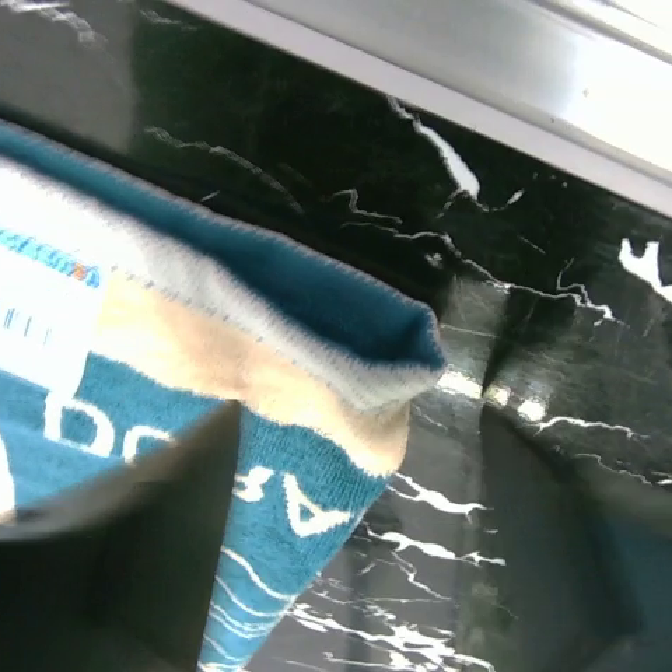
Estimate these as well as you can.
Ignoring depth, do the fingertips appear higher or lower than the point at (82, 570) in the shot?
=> Higher.
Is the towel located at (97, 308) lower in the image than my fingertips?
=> No.
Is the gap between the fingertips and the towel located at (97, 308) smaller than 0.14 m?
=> Yes.
